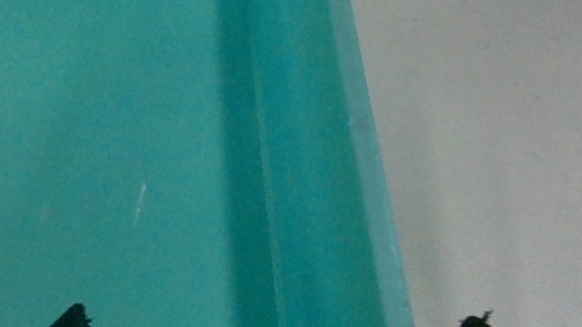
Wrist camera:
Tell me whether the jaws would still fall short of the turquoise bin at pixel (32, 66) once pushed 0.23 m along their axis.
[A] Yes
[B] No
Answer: [B]
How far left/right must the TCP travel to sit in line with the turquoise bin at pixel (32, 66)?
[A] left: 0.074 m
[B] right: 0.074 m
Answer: [A]
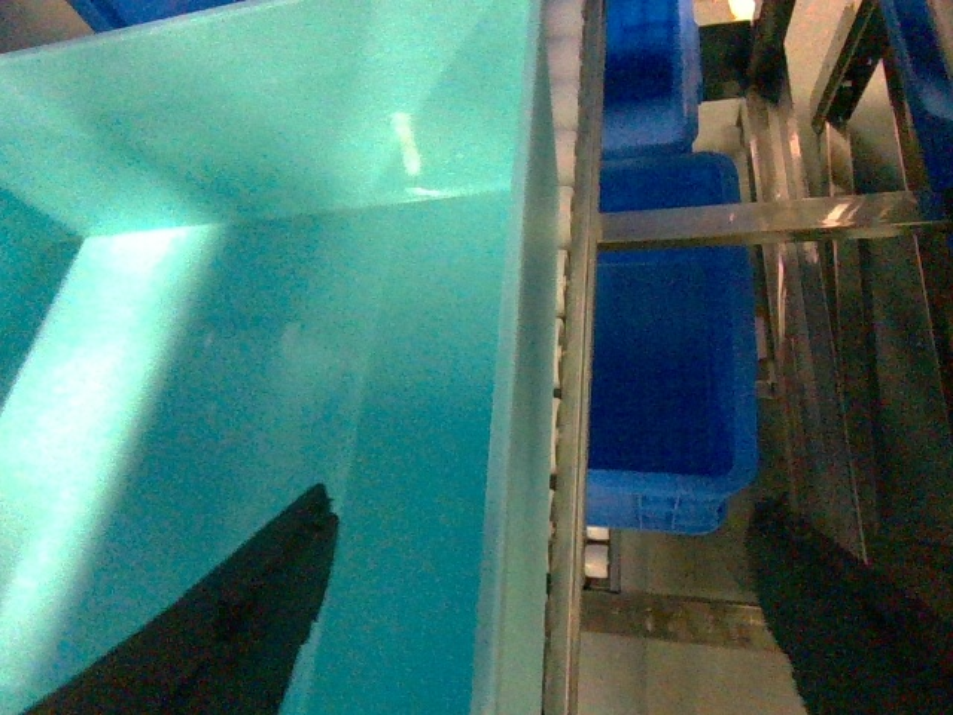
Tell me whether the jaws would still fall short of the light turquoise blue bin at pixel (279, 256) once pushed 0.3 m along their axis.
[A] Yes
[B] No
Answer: [B]
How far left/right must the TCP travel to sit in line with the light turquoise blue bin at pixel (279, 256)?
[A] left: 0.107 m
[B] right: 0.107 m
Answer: [A]
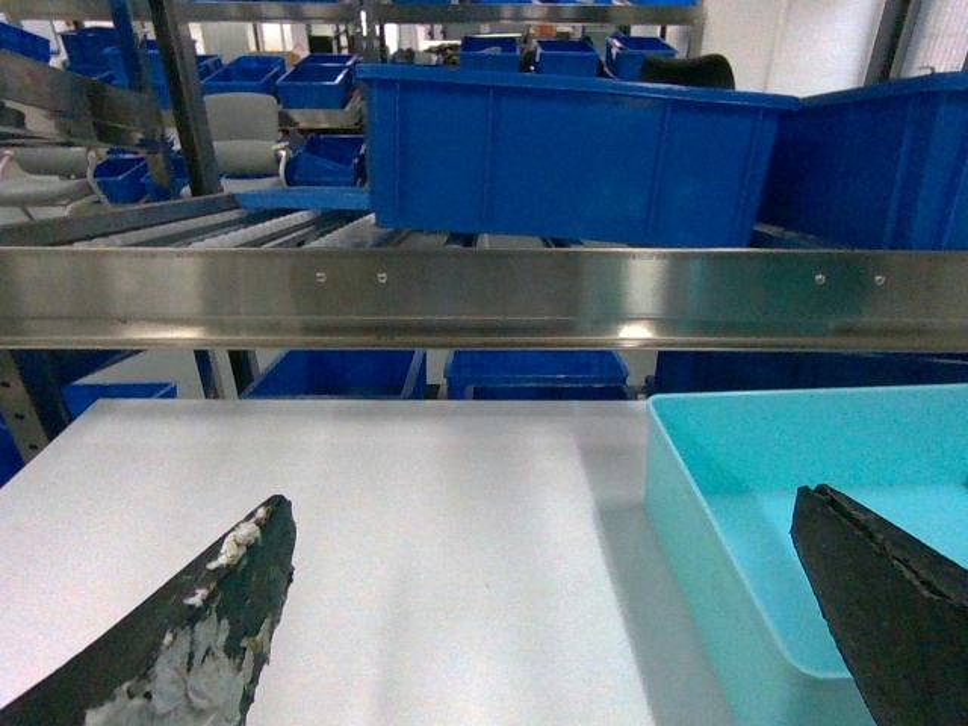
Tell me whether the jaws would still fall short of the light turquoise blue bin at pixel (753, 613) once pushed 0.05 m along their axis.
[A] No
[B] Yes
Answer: [B]
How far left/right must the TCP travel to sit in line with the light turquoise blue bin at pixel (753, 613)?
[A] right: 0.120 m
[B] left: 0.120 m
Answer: [A]
